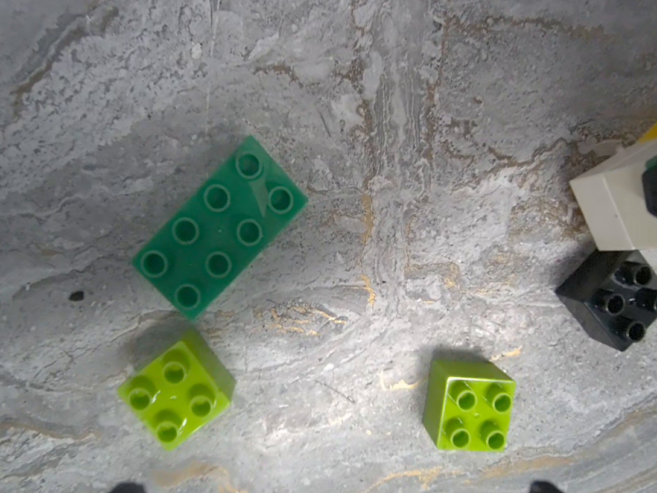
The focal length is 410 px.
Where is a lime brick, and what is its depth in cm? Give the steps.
Pixel: (178, 394)
Opposite edges: (155, 360), (205, 423)
Apparent size = sqrt((205 - 155)^2 + (423 - 360)^2) = 80 px
Real size ≈ 2.9 cm
Depth = focal length * real size / apparent size = 410 * 2.9 / 80 = 14.9 cm
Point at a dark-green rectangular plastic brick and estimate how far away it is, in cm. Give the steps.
Pixel: (251, 200)
Opposite edges: (160, 291), (280, 167)
Apparent size = sqrt((280 - 160)^2 + (291 - 167)^2) = 173 px
Real size ≈ 6.0 cm
Depth = focal length * real size / apparent size = 410 * 6.0 / 173 = 14.2 cm
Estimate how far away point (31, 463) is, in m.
0.172
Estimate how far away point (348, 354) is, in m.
0.181
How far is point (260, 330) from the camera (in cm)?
17.5
